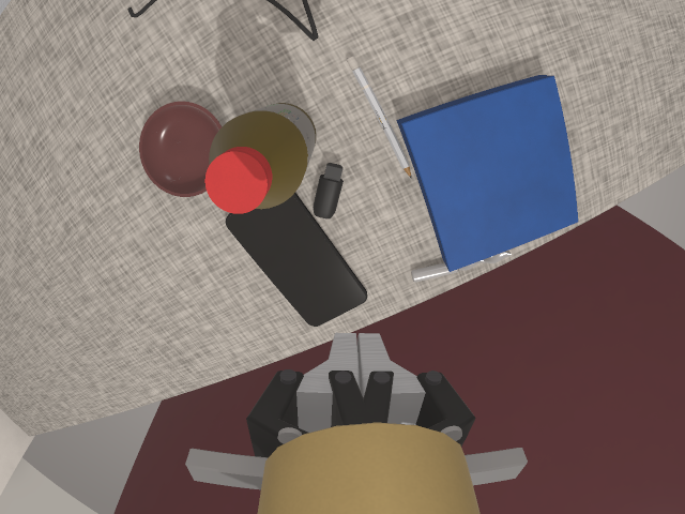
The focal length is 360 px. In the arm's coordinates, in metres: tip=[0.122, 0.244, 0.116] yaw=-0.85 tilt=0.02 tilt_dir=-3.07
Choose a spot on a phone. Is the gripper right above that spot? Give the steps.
Phone: at (299, 259)
Spot straight below the gripper: (345, 186)
Offset right in the picture ≈ -0.039 m
Offset up in the picture ≈ -0.069 m
Picture right, in the arm's axes = (cos(yaw), sin(yaw)) = (cos(-0.85), sin(-0.85)) = (0.660, -0.751)
Picture up, in the arm's axes = (-sin(yaw), cos(yaw)) = (0.751, 0.660)
Move = offset right × picture right + offset up × picture up = -0.039 × (0.660, -0.751) + (-0.069) × (0.751, 0.660) = (-0.078, -0.016) m
New position = tip + move = (0.122, 0.244) + (-0.078, -0.016) = (0.044, 0.228) m
Length of the move = √((-0.078)² + (-0.016)²) = 0.080 m
Lined up (within 0.02 m)? 0.080 ≥ 0.02, so no
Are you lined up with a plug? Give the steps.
Plug: at (328, 192)
Spot straight below the gripper: (345, 186)
Offset right in the picture ≈ -0.014 m
Offset up in the picture ≈ -0.001 m
Picture right, in the arm's axes = (cos(yaw), sin(yaw)) = (cos(-0.85), sin(-0.85)) = (0.660, -0.751)
Picture up, in the arm's axes = (-sin(yaw), cos(yaw)) = (0.751, 0.660)
Move = offset right × picture right + offset up × picture up = -0.014 × (0.660, -0.751) + (-0.001) × (0.751, 0.660) = (-0.010, 0.010) m
New position = tip + move = (0.122, 0.244) + (-0.010, 0.010) = (0.112, 0.254) m
Length of the move = √((-0.010)² + 0.010²) = 0.014 m
Lined up (within 0.02 m)? 0.014 < 0.02, so yes
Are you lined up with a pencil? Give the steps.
Pencil: at (379, 114)
Spot straight below the gripper: (345, 186)
Offset right in the picture ≈ 0.026 m
Offset up in the picture ≈ 0.064 m
Picture right, in the arm's axes = (cos(yaw), sin(yaw)) = (cos(-0.85), sin(-0.85)) = (0.660, -0.751)
Picture up, in the arm's axes = (-sin(yaw), cos(yaw)) = (0.751, 0.660)
Move = offset right × picture right + offset up × picture up = 0.026 × (0.660, -0.751) + 0.064 × (0.751, 0.660) = (0.065, 0.023) m
New position = tip + move = (0.122, 0.244) + (0.065, 0.023) = (0.187, 0.267) m
Length of the move = √(0.065² + 0.023²) = 0.069 m
Lined up (within 0.02 m)? 0.069 ≥ 0.02, so no
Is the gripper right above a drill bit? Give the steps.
Drill bit: at (443, 269)
Spot straight below the gripper: (345, 186)
Offset right in the picture ≈ 0.098 m
Offset up in the picture ≈ -0.074 m
Picture right, in the arm's axes = (cos(yaw), sin(yaw)) = (cos(-0.85), sin(-0.85)) = (0.660, -0.751)
Picture up, in the arm's axes = (-sin(yaw), cos(yaw)) = (0.751, 0.660)
Move = offset right × picture right + offset up × picture up = 0.098 × (0.660, -0.751) + (-0.074) × (0.751, 0.660) = (0.009, -0.122) m
New position = tip + move = (0.122, 0.244) + (0.009, -0.122) = (0.131, 0.122) m
Length of the move = √(0.009² + (-0.122)²) = 0.122 m
Lined up (within 0.02 m)? 0.122 ≥ 0.02, so no
